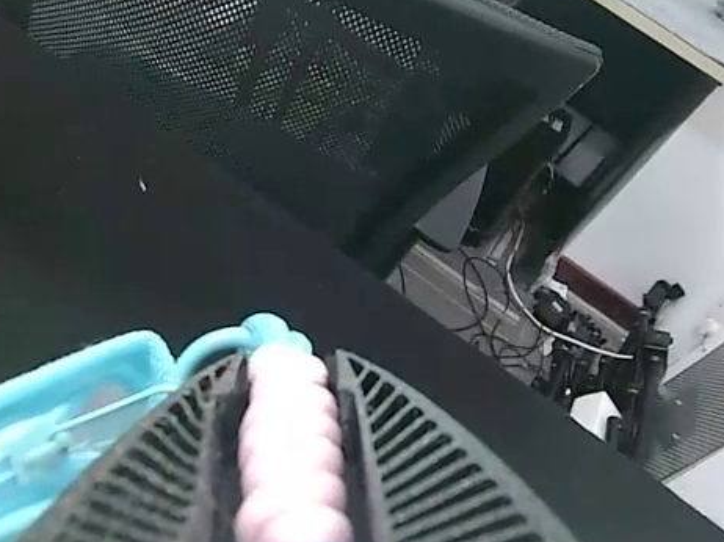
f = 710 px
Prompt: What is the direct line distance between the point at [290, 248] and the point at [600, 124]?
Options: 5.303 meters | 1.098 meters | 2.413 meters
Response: 1.098 meters

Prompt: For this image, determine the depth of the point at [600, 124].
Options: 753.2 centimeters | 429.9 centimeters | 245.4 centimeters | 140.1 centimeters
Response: 140.1 centimeters

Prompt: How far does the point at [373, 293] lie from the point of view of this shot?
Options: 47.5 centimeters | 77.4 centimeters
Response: 47.5 centimeters

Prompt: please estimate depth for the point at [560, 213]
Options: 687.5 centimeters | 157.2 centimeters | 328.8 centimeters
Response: 157.2 centimeters

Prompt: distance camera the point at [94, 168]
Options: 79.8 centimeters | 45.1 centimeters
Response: 45.1 centimeters

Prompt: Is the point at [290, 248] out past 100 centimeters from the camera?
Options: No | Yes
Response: No

